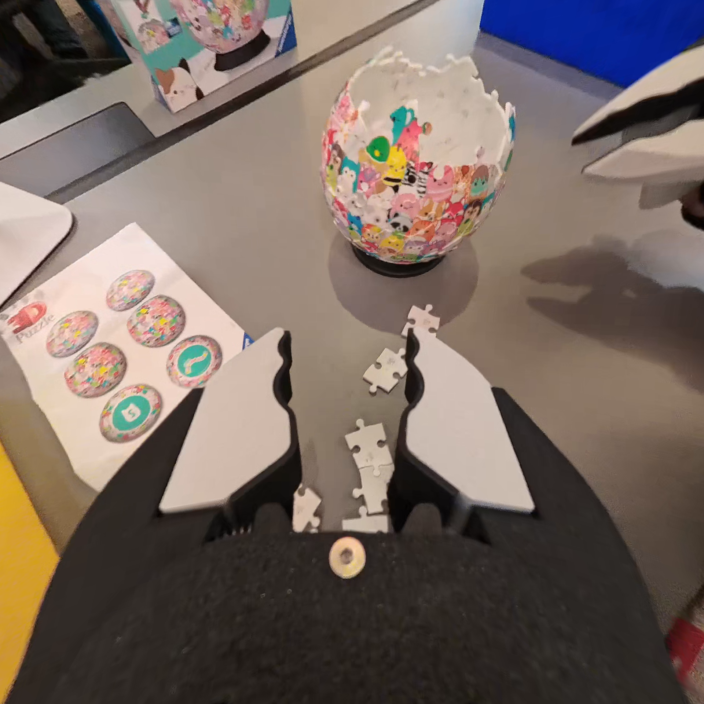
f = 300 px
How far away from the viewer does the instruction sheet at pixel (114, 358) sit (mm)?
242 mm.
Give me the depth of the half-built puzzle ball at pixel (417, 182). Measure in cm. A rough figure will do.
16 cm.
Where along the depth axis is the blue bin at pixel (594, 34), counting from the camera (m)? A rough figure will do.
0.32 m.
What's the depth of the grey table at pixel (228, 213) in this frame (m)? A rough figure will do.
0.30 m.
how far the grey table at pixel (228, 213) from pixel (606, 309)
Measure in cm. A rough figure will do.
35 cm.
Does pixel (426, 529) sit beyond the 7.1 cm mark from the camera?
No.
